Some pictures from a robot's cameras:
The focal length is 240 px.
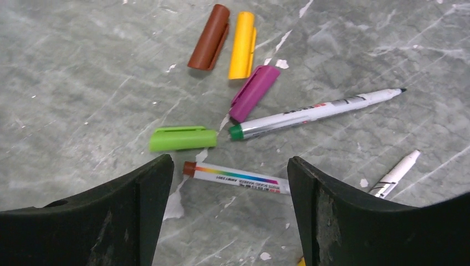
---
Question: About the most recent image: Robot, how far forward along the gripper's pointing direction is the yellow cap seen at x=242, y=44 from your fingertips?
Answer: 5.5 centimeters

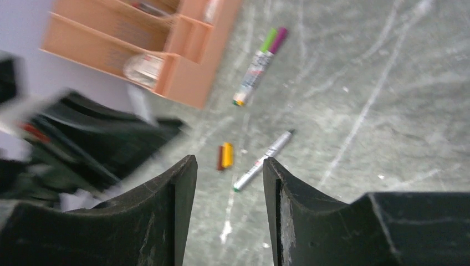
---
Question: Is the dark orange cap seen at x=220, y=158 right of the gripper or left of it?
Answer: Left

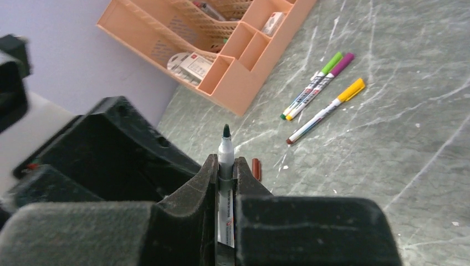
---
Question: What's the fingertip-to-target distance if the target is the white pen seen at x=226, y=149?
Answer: 2.6 centimeters

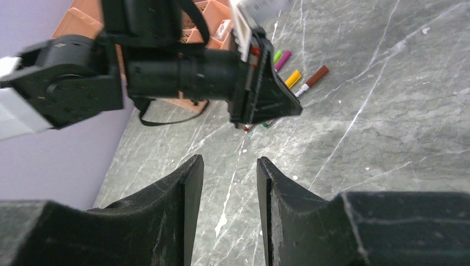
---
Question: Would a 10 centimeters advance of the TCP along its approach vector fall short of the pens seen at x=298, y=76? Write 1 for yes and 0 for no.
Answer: 1

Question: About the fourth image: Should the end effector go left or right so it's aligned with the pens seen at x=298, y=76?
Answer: Right

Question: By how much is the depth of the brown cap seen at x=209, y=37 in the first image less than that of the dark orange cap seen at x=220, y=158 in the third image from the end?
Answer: 26.9 centimeters

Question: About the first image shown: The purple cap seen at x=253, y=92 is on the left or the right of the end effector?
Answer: Right

